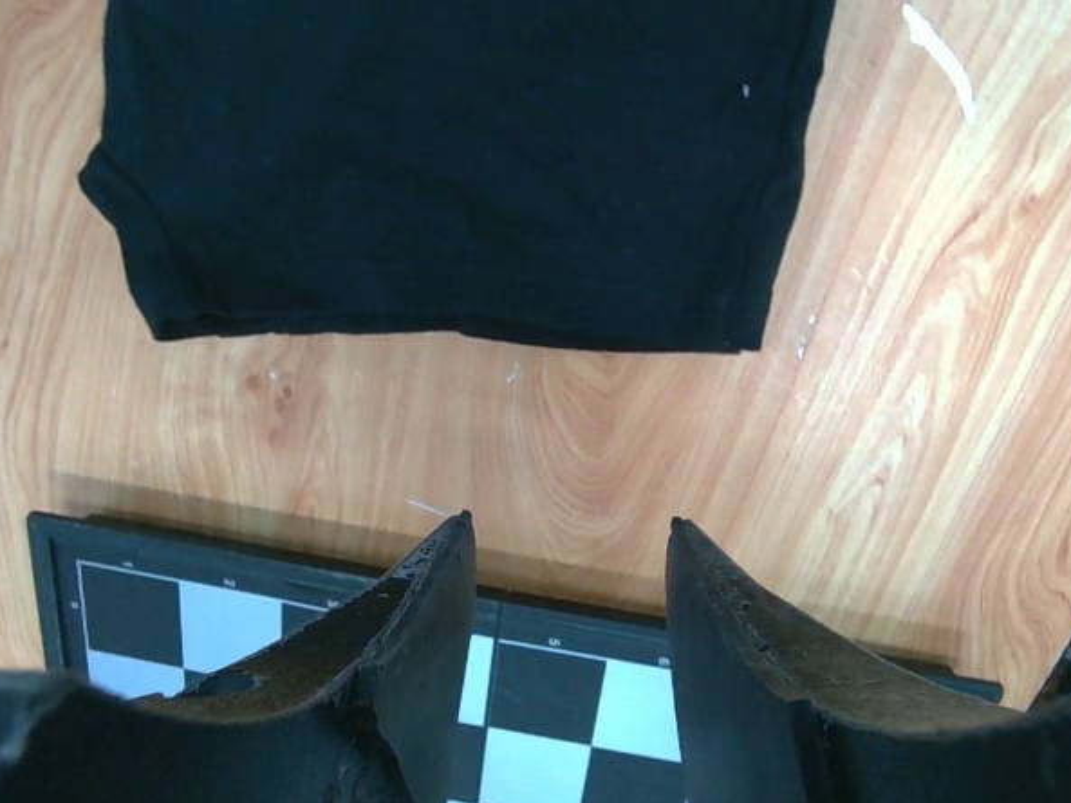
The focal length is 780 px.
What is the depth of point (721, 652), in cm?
9.1
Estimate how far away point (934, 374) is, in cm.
22.8
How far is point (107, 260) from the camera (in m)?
0.24
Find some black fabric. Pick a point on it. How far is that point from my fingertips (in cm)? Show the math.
Where the fingertips would meet: at (570, 531), depth ~ 14.9 cm
Black fabric: at (502, 170), depth ~ 21.2 cm
Forward = object depth - fingertip depth = 21.2 - 14.9 = 6.3 cm
Right of the fingertips ~ -1.9 cm
Down from the fingertips ~ -9.1 cm
Distance = sqrt(forward**2 + right**2 + down**2) = sqrt(6.3**2 + (-1.9)**2 + (-9.1)**2) = 11.2 cm
